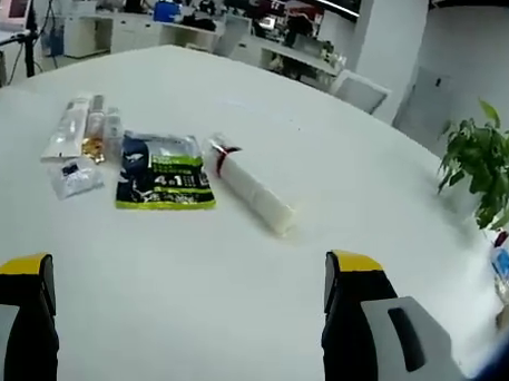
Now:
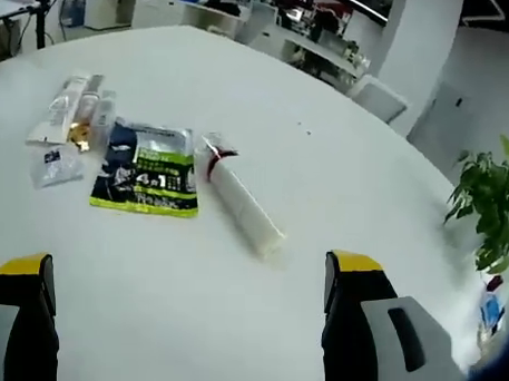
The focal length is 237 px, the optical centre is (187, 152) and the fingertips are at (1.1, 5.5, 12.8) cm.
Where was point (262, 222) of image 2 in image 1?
[274, 203]
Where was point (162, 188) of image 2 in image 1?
[179, 187]
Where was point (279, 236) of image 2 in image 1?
[291, 213]
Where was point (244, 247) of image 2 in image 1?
[261, 229]
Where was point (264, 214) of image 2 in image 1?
[275, 196]
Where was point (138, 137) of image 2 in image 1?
[148, 146]
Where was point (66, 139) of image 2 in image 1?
[81, 153]
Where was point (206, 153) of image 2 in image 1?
[213, 153]
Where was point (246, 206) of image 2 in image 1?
[257, 192]
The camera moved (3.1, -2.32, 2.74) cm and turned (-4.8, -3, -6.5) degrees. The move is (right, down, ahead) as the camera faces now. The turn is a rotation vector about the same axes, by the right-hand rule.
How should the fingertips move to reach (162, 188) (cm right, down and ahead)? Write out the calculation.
In image 1: (179, 187)
Lens distortion: small
Corrected for the turn = (179, 187) rotated by (4.8, 3, 6.5) degrees = (189, 167)
Shift in x = 189 − 162 = 27 px
Pixels from centre = 189 − 187 = 2 px
Depth = (focal length × move right − pixels from centre × move ahead) ÷ shift = (237 × 3.1 − 2 × 2.74) ÷ 27 = (734.7 − 5.48) ÷ 27 = 729.22 ÷ 27 = 27.0 cm
Right of the camera ≈ -3.0 cm
Down from the camera ≈ 4.1 cm
Offset = (right, down, depth) − fingertips = (-3.0, 4.1, 27.0) − (1.1, 5.5, 12.8) = (-4.1, -1.4, 14.2) cm
If I closed now, would that point be between the fingertips? no
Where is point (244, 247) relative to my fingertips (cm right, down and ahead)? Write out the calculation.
In image 1: (261, 229)
Lens distortion: small
Corrected for the turn = (261, 229) rotated by (4.8, 3, 6.5) degrees = (265, 217)
Shift in y = 217 − 247 = -30 px
Pixels from centre = 217 − 152 = 65 px
Depth = (focal length × move down − pixels from centre × move ahead) ÷ shift = (237 × (-2.32) − 65 × 2.74) ÷ (-30) = (-549.84 − 178.1) ÷ (-30) = -727.94 ÷ (-30) = 24.3 cm
Right of the camera ≈ 6.3 cm
Down from the camera ≈ 10.5 cm
Offset = (right, down, depth) − fingertips = (6.3, 10.5, 24.3) − (1.1, 5.5, 12.8) = (5.2, 5.0, 11.5) cm
If I closed now, would that point be between the fingertips? no
